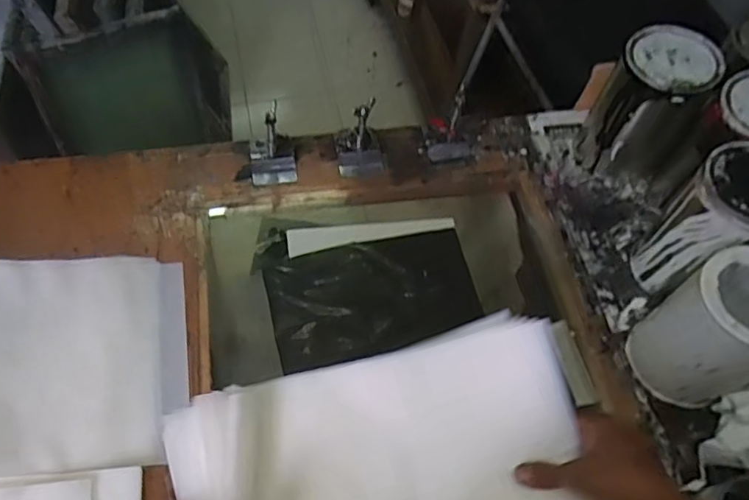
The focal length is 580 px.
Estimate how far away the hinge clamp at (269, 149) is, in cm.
76.2
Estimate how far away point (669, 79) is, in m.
0.68
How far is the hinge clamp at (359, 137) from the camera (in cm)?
77.0
